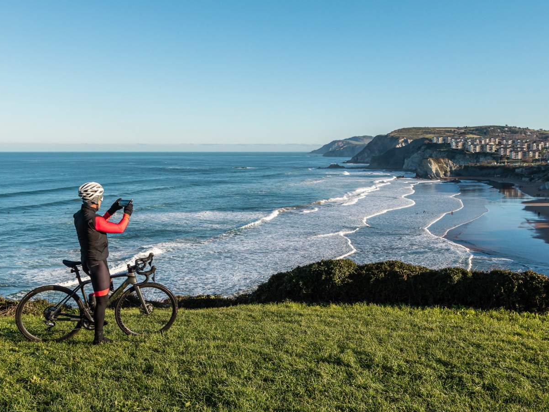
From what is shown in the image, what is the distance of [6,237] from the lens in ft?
91.8

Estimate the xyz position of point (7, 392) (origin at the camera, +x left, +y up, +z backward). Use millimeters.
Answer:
(3046, -2126, -4695)

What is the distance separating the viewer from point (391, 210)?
41.9 metres

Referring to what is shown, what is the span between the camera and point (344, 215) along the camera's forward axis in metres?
38.5

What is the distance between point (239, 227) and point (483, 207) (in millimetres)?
27894

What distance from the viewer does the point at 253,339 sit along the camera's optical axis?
21.7 feet

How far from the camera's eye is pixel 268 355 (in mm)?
5878

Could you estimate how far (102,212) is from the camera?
38605 millimetres

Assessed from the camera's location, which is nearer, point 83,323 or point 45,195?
point 83,323

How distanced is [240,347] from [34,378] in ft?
8.78

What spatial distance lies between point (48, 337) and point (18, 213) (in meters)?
37.4

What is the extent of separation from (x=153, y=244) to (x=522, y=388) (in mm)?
23982

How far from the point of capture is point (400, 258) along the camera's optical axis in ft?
71.2

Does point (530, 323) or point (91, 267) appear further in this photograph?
point (530, 323)

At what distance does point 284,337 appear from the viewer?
672cm

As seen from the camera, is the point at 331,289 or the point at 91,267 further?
the point at 331,289

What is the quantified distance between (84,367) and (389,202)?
4584 centimetres

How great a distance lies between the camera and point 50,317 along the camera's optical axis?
6.48 meters

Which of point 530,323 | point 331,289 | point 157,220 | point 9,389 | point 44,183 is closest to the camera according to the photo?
point 9,389

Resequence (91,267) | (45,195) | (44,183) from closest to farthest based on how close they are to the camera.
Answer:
(91,267) → (45,195) → (44,183)

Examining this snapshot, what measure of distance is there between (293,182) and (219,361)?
72.4m

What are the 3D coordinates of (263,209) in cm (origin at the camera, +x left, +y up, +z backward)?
(117, -35, -4327)

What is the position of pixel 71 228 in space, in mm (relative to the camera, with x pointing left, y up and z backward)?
(15258, -1723, -31116)
